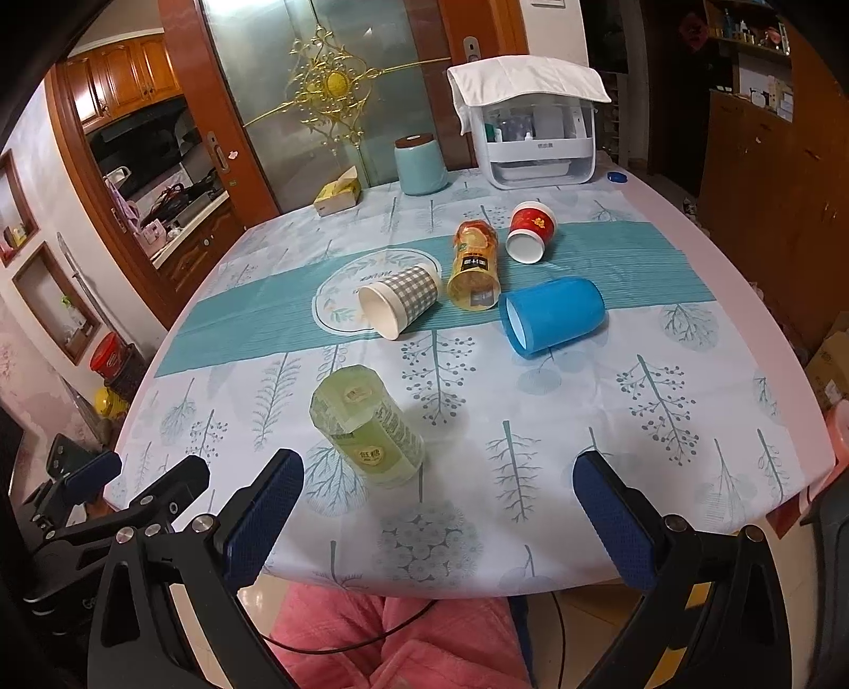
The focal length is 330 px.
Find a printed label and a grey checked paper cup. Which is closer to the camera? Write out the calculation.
Printed label: pixel (372, 430), depth ≈ 24.4 cm
Grey checked paper cup: pixel (401, 302), depth ≈ 41.8 cm
Comparison: 24.4 < 41.8
Closer to the camera: printed label
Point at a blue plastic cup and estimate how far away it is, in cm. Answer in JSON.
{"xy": [552, 316], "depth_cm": 35.5}
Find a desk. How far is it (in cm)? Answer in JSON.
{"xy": [655, 331], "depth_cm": 38.1}
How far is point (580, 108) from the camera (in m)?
0.548
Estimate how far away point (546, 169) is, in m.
0.693
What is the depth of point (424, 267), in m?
0.456
